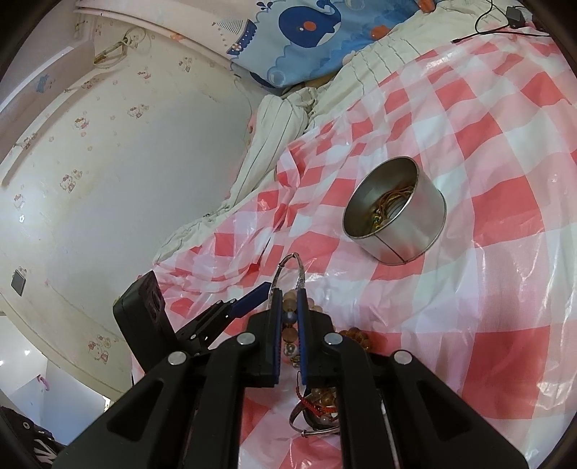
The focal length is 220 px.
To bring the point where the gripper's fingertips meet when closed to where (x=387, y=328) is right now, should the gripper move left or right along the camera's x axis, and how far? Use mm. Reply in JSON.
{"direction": "right", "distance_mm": 76}

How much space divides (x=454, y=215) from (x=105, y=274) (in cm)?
107.1

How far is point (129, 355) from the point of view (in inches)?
24.64

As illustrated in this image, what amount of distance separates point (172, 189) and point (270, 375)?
41.82 inches

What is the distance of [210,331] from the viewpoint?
215mm

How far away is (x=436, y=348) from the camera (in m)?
0.112

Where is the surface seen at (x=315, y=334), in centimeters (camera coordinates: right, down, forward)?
(1.0, 3.8, 8.6)

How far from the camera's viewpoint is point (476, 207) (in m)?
0.126

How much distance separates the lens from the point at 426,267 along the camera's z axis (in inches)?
6.19

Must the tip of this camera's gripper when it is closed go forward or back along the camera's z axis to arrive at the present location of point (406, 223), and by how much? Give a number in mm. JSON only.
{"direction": "forward", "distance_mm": 28}

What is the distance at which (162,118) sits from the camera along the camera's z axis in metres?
0.917

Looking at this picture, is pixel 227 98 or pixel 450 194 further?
pixel 227 98

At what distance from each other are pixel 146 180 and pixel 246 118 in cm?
69.3

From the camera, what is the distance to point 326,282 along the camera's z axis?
0.242 metres

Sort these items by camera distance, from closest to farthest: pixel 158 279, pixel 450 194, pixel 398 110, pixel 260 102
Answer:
pixel 450 194
pixel 398 110
pixel 158 279
pixel 260 102

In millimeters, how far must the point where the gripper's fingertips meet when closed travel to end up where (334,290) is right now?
109

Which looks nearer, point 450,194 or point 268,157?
point 450,194

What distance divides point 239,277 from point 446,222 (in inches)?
15.28

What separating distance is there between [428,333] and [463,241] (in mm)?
71

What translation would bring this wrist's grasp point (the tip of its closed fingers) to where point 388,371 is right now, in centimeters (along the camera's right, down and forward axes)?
(3.4, 0.9, -6.5)

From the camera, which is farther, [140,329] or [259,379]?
[140,329]

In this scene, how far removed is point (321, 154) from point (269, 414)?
485 millimetres

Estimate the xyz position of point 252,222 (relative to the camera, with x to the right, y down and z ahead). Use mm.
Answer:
(-93, -50, 541)

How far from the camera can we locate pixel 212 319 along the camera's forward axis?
8.75 inches

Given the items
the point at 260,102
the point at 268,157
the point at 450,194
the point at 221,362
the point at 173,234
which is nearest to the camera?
the point at 221,362

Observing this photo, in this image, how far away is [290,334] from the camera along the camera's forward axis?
0.367ft

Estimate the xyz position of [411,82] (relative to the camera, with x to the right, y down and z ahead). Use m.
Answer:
(0.233, -0.308, 0.297)
